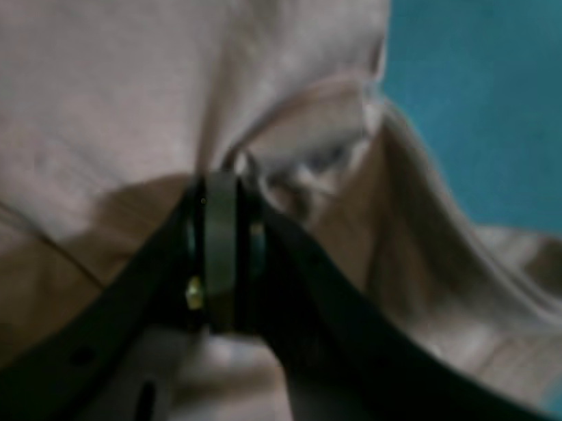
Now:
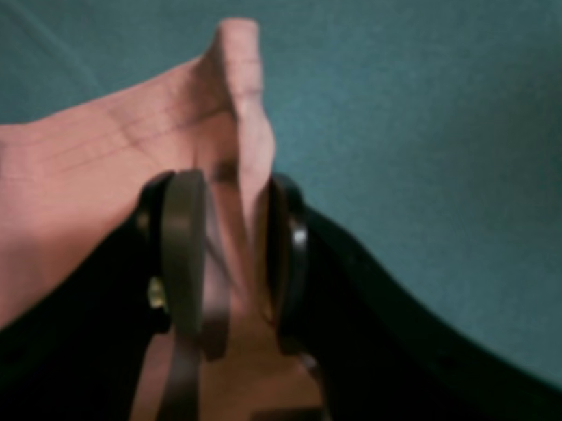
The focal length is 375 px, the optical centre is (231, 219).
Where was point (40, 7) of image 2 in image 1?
out of view
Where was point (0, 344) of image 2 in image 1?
on the gripper
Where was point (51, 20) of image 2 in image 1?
out of view
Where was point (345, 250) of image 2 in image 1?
on the gripper
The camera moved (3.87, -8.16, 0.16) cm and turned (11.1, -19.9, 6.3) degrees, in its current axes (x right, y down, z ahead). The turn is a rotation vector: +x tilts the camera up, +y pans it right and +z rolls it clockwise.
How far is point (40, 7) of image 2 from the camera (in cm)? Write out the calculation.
Same point in image 1: out of view, so can't triangulate
Depth ≈ 13.1 cm
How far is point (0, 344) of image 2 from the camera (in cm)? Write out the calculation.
Same point in image 1: it moves with the camera, so can't triangulate
Depth ≈ 5.9 cm
